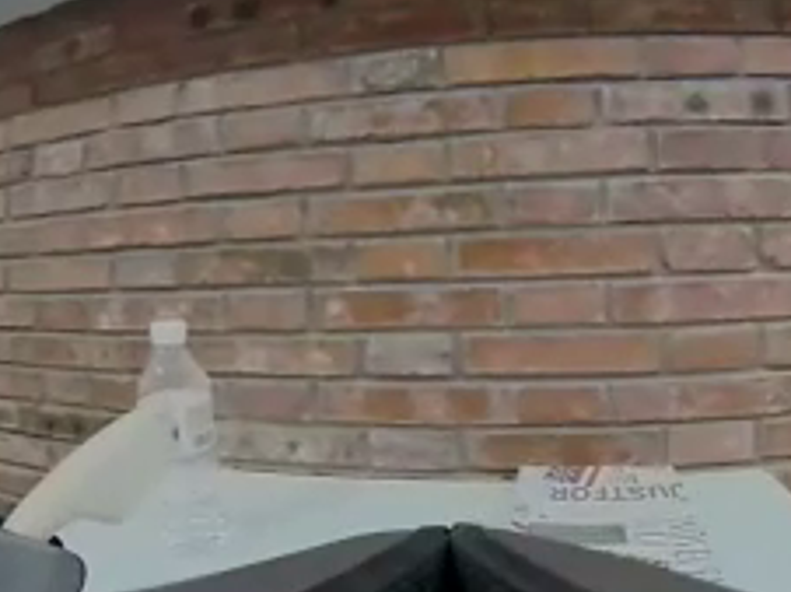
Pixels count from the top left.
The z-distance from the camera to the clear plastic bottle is 453 mm.
